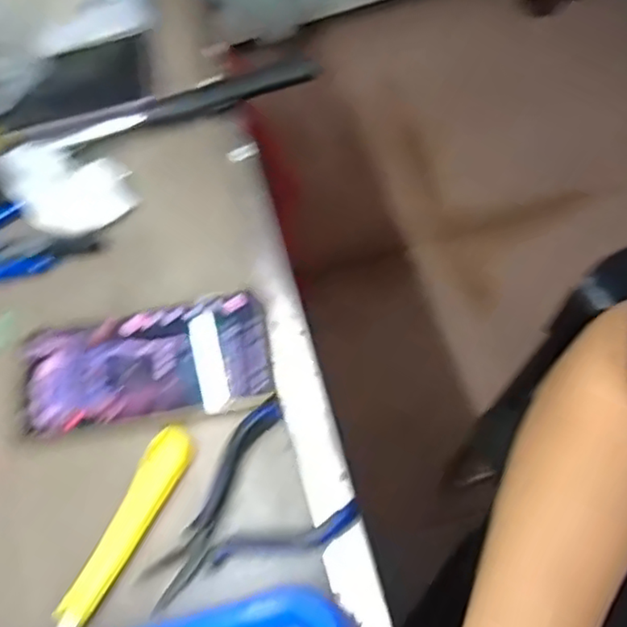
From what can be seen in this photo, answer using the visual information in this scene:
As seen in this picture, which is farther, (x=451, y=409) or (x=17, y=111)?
(x=451, y=409)

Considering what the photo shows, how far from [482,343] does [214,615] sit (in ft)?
2.818

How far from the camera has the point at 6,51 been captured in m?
0.488

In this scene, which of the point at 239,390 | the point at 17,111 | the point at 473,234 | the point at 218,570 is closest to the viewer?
the point at 218,570

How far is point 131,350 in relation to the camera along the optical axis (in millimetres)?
396

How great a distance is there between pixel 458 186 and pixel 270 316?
73.2 centimetres

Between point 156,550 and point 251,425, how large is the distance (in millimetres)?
85

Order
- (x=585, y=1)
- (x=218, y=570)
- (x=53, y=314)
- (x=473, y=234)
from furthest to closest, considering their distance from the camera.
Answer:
1. (x=585, y=1)
2. (x=473, y=234)
3. (x=53, y=314)
4. (x=218, y=570)

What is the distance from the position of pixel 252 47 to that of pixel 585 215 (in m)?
0.823

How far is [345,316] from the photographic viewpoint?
3.829 feet

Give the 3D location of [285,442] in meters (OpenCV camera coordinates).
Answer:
(-0.016, 0.076, 0.368)

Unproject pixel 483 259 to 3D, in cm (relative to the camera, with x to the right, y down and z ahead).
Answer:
(29.1, -9.3, 107.3)

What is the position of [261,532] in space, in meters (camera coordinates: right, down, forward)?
(-0.029, 0.122, 0.348)

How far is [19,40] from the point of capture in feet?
1.604

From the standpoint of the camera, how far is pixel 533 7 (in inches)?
53.35

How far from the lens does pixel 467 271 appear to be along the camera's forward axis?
1.098m

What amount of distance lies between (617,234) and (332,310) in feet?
1.623

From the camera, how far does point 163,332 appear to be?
39.9 centimetres

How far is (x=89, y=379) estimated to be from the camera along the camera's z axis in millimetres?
393

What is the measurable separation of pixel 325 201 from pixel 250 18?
1.558 feet

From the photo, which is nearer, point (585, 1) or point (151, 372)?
point (151, 372)

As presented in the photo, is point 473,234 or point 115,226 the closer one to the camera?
point 115,226

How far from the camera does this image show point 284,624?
314mm
